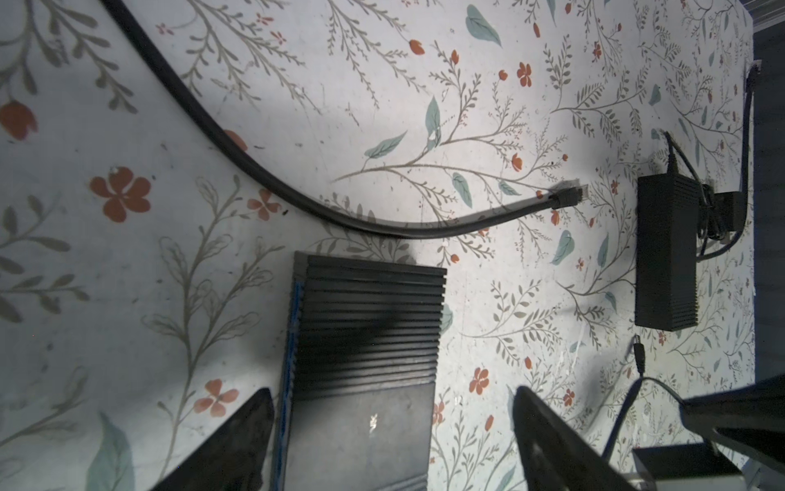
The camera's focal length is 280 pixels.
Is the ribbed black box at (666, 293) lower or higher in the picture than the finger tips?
Higher.

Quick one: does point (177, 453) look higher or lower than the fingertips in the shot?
Lower.

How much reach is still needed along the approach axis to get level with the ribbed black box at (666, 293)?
146 mm.

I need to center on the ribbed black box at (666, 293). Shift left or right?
Right.

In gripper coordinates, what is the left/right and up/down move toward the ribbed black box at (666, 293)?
Right 259 mm / down 65 mm.

